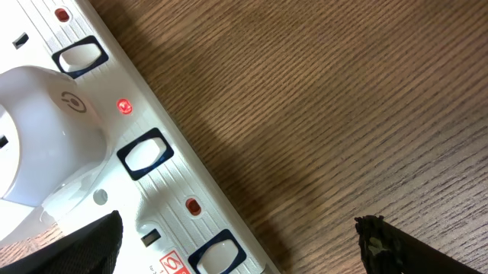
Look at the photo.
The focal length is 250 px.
Are my fingertips within 4.5 centimetres of the small red light at (124, 106)? Write 1 for yes and 0 for no.
0
